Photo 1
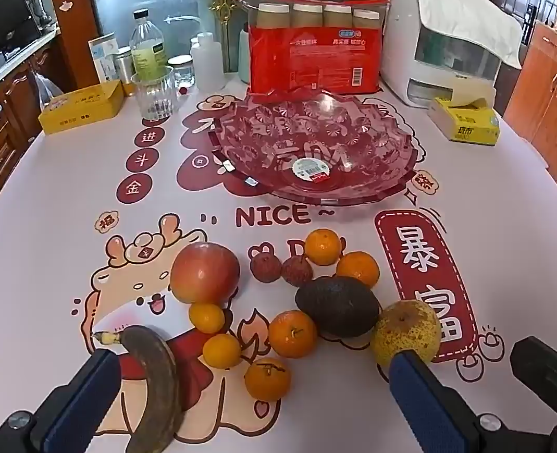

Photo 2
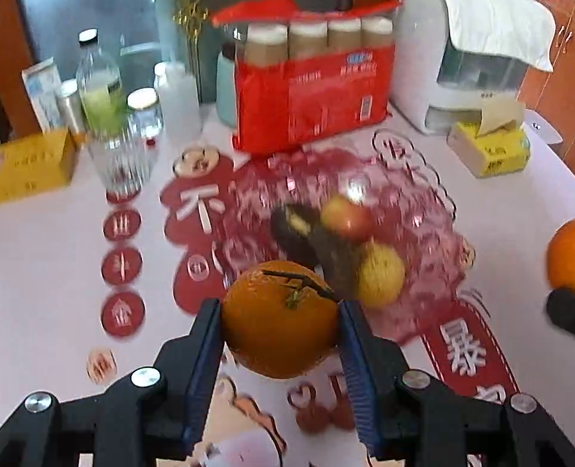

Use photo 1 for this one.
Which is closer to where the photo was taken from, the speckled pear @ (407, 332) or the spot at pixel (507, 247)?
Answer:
The speckled pear @ (407, 332)
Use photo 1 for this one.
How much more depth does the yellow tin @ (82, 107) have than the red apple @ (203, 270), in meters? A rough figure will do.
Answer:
0.26 m
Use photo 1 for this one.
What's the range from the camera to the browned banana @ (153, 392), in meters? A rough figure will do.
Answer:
0.23 m
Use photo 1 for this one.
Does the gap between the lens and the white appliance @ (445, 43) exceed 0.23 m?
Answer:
Yes
